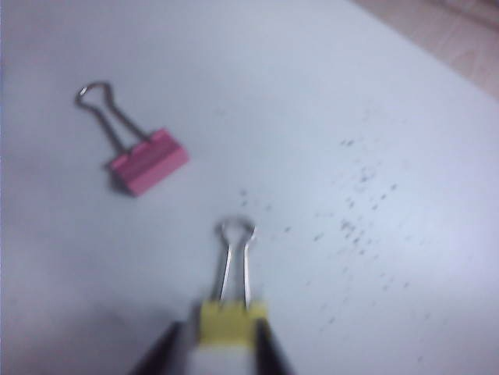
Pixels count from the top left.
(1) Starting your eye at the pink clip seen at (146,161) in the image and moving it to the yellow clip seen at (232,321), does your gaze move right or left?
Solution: Right.
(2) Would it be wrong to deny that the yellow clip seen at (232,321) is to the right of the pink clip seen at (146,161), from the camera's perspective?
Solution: Yes.
